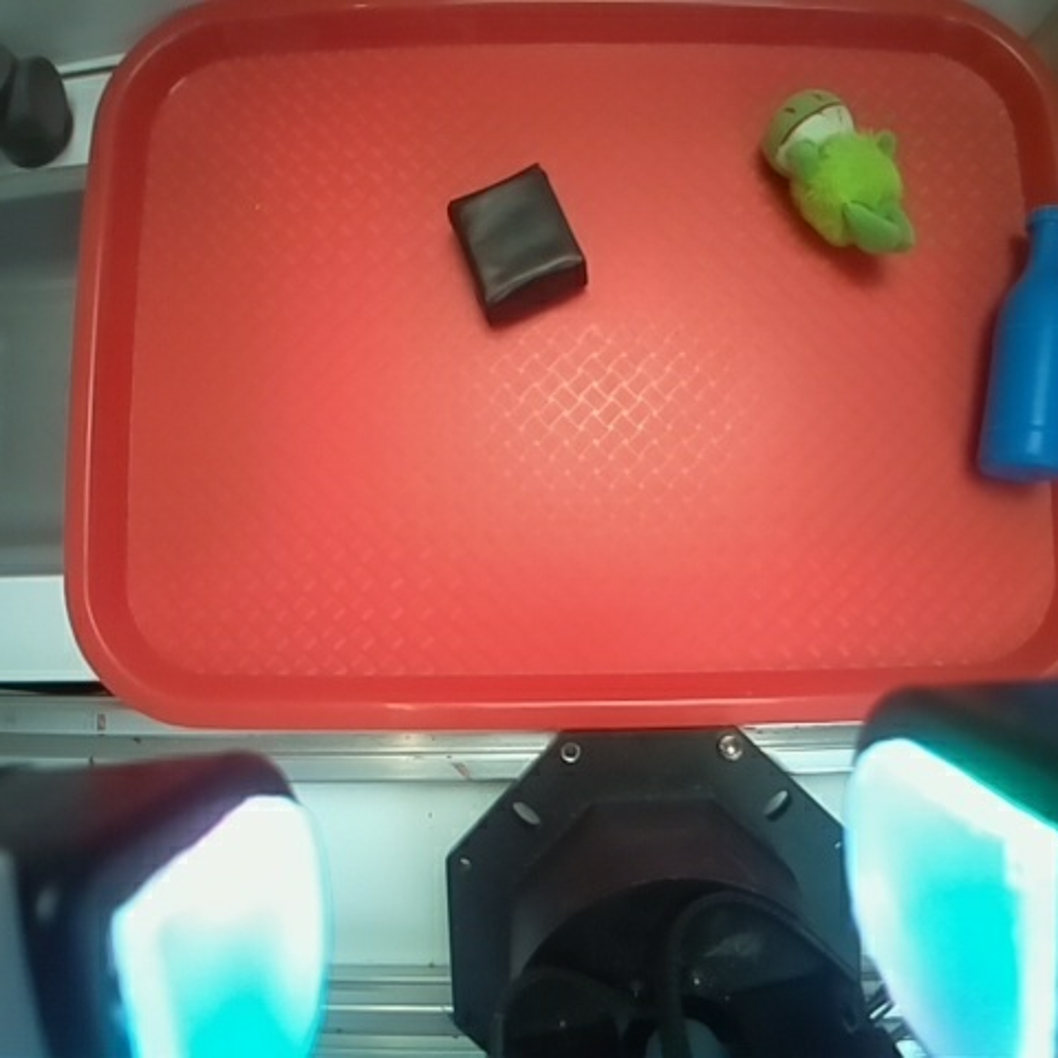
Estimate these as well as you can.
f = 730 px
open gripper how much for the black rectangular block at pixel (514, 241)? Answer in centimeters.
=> Roughly 4.5 centimeters.
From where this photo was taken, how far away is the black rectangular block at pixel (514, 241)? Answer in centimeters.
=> Roughly 29.9 centimeters.
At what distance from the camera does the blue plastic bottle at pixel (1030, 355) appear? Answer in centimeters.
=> Roughly 29.4 centimeters.
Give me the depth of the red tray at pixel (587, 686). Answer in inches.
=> Roughly 11.8 inches.
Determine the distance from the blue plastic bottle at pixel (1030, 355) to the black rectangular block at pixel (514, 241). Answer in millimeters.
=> Roughly 220 millimeters.
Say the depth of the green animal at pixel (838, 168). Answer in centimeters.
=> Roughly 29.3 centimeters.
